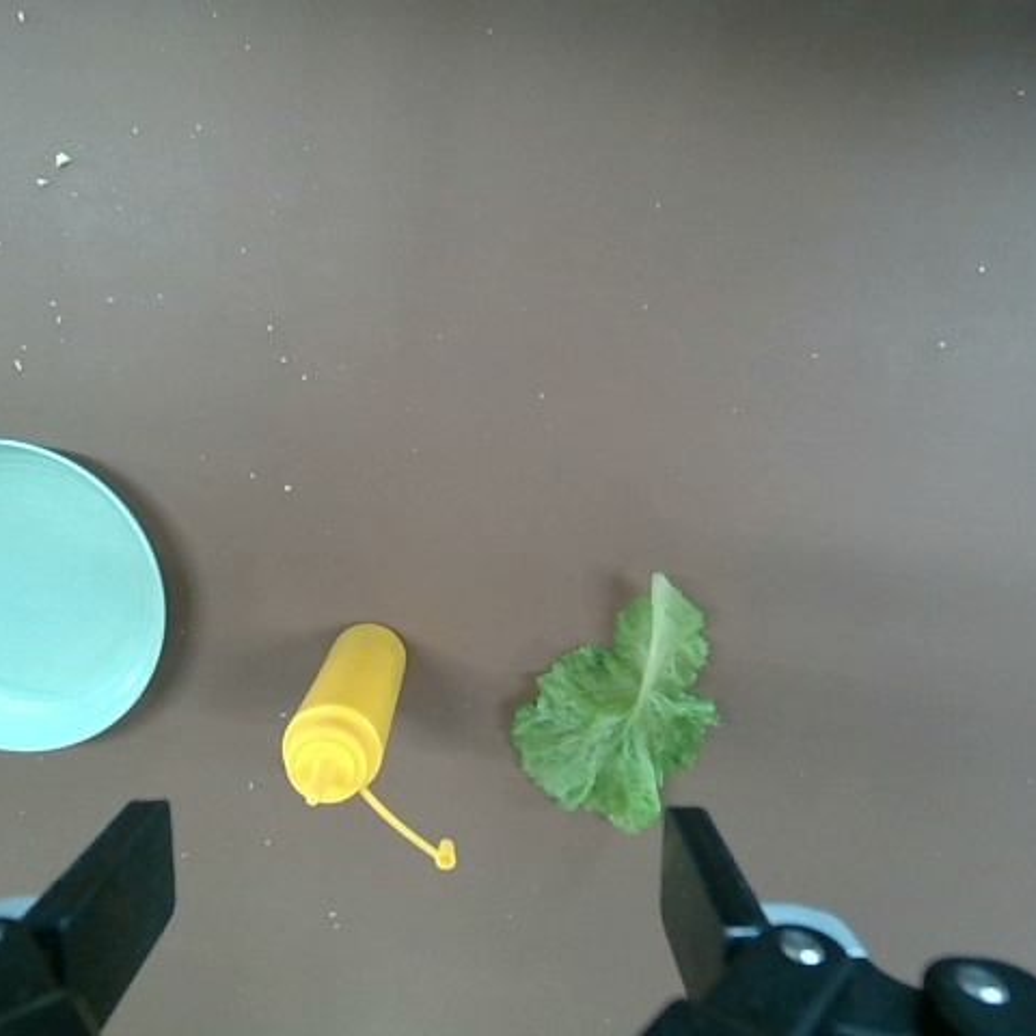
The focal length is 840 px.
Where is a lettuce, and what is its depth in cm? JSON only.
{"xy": [616, 721], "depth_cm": 50.8}
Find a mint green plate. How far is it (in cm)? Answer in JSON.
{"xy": [3, 577], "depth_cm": 52.3}
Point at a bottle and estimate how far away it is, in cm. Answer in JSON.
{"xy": [337, 732], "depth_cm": 37.9}
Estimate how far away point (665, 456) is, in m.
0.493
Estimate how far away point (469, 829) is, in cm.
54.7
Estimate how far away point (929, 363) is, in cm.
47.5
